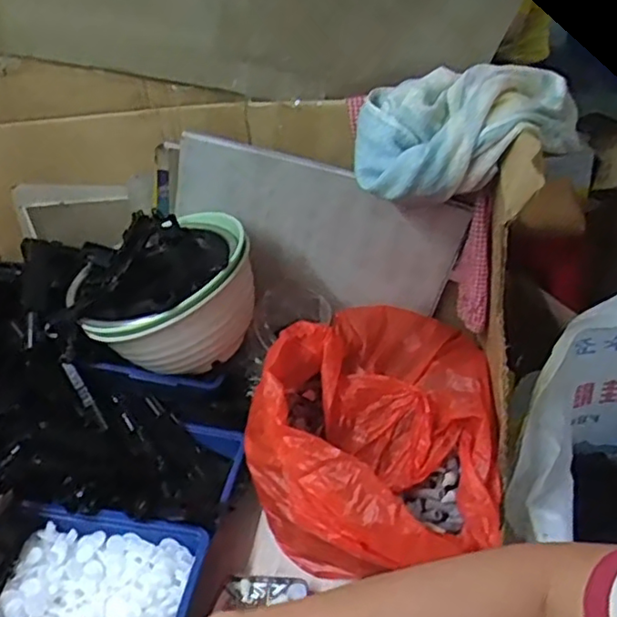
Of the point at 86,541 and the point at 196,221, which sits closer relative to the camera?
the point at 86,541

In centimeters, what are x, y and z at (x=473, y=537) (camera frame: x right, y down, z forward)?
(12.4, 17.2, 48.4)

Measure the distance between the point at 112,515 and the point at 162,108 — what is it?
15.13 inches

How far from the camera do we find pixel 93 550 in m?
0.501

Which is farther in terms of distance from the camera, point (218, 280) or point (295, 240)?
point (295, 240)

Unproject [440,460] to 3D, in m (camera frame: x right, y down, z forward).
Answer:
(0.112, 0.128, 0.542)

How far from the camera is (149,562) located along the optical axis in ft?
1.615

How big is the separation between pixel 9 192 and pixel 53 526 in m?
0.357

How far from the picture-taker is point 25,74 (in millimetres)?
604

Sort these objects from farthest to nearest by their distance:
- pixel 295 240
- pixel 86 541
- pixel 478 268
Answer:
pixel 295 240
pixel 478 268
pixel 86 541

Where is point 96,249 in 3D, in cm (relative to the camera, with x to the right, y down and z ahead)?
(-20.7, -5.7, 62.7)

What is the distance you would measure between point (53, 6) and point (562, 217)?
0.867 metres

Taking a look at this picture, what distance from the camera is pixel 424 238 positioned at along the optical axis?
61.9 centimetres

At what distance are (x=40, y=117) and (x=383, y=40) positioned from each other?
0.340 meters

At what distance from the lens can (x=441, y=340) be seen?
2.066 ft

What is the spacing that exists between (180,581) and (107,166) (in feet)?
1.311

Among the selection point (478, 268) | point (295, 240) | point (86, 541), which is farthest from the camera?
point (295, 240)

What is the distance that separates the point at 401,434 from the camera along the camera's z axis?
0.573m

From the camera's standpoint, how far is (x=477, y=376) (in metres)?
0.572

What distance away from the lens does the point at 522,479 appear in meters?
0.566

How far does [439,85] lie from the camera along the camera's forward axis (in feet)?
1.752

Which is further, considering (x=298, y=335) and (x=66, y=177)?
(x=66, y=177)

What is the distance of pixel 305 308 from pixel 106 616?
0.332 meters
